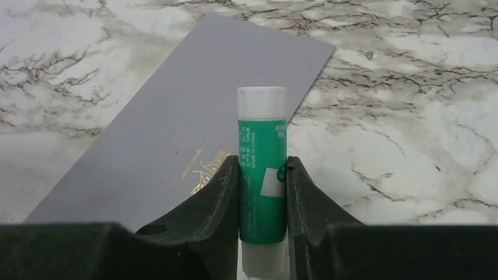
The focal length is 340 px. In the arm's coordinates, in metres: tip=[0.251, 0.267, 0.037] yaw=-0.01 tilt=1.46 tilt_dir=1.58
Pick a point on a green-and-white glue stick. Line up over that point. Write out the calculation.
Green-and-white glue stick: at (262, 105)
Where the gripper would land: (265, 166)
Error right in the picture: about 0.006 m
Error up in the picture: about 0.010 m
Picture right, in the arm's axes = (cos(yaw), sin(yaw)) = (cos(-0.01), sin(-0.01)) = (1.000, -0.010)
Picture up, in the arm's axes = (-sin(yaw), cos(yaw)) = (0.010, 1.000)
Move = error right * picture right + error up * picture up = 0.006 * (1.000, -0.010) + 0.010 * (0.010, 1.000) = (0.006, 0.010) m
Target = tip + move = (0.251, 0.267) + (0.006, 0.010) = (0.257, 0.277) m
Length of the move = sqrt(0.006^2 + 0.010^2) = 0.012 m
Lined up before moving (within 0.02 m)? 0.012 < 0.02, so yes
